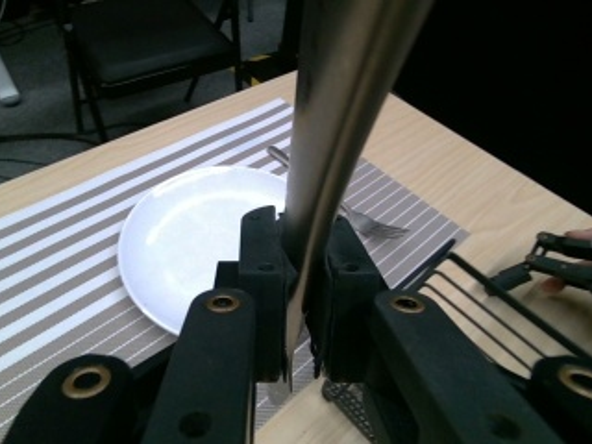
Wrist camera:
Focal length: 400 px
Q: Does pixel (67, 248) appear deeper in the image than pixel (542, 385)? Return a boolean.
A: True
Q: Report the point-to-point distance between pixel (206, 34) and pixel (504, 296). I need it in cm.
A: About 99.6 centimetres.
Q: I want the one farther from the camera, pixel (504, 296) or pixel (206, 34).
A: Pixel (206, 34).
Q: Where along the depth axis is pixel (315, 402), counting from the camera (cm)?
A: About 30.4 centimetres.
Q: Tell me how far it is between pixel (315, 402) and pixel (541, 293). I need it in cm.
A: About 24.7 centimetres.
